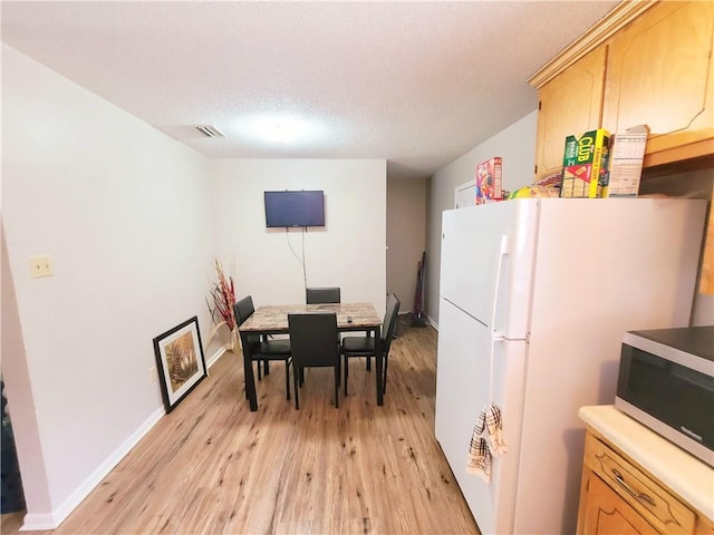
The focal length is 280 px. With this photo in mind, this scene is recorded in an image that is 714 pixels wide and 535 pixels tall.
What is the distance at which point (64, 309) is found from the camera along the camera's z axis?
1587 mm

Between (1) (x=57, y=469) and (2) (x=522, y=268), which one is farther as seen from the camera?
(1) (x=57, y=469)

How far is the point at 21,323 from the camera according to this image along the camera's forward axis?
1.37m

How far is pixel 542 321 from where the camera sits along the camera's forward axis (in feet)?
3.78

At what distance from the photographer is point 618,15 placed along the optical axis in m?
1.15

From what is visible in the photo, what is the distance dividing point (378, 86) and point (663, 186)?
5.18ft

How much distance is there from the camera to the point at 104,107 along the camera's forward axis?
1907 mm

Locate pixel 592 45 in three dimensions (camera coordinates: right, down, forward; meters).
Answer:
(1.09, -1.03, 1.31)

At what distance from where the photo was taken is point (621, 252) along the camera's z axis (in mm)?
1137

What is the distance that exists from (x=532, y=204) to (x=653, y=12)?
2.81 feet

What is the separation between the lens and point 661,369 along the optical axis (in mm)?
934

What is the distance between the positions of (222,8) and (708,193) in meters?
2.14

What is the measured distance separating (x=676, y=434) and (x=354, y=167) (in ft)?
11.3

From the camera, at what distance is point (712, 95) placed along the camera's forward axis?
920mm

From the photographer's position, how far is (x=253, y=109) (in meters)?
2.08

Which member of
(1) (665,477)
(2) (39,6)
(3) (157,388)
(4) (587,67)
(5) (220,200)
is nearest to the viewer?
(1) (665,477)

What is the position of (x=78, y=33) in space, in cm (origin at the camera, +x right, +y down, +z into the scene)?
(-125, -105, 127)

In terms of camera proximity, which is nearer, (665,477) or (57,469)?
(665,477)

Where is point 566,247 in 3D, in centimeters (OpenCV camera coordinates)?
(82, -8, 111)

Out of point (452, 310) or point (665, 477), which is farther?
point (452, 310)

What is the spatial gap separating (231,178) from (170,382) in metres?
2.38

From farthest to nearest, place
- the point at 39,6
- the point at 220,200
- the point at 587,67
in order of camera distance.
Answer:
the point at 220,200 > the point at 587,67 > the point at 39,6

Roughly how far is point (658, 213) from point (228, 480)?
262cm
